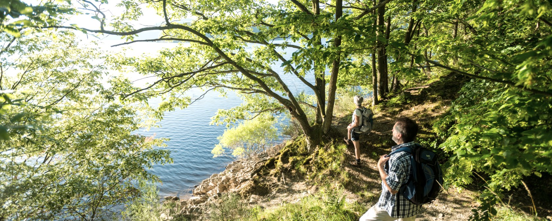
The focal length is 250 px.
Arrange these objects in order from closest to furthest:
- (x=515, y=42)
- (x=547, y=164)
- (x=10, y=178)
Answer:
(x=547, y=164)
(x=515, y=42)
(x=10, y=178)

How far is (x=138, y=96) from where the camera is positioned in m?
7.27

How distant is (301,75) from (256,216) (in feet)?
11.8

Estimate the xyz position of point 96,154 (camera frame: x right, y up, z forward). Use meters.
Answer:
(-4.76, -1.17, 6.57)

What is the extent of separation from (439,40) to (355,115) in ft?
8.29

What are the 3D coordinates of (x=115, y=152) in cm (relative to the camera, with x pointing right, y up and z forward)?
(-465, -122, 720)

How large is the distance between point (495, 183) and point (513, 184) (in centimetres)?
80

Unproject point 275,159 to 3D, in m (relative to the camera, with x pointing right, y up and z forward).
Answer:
(-0.02, -1.86, 9.45)

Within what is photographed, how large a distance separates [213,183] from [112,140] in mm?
6250

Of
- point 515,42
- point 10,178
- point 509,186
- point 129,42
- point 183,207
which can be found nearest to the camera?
point 509,186

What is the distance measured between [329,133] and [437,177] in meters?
5.82

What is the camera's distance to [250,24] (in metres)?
8.31

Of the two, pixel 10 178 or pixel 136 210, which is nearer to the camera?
pixel 10 178

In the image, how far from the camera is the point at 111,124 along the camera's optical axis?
24.6ft

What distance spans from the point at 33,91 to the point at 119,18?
4.37 metres

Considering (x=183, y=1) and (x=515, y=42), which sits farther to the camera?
(x=183, y=1)

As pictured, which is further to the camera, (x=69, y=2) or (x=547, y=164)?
(x=69, y=2)

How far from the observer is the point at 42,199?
5043 millimetres

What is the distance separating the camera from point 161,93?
25.9ft

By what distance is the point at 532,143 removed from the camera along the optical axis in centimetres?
164

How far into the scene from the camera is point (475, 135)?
2.58 metres

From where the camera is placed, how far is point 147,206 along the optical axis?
258 inches

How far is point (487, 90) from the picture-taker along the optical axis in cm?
439
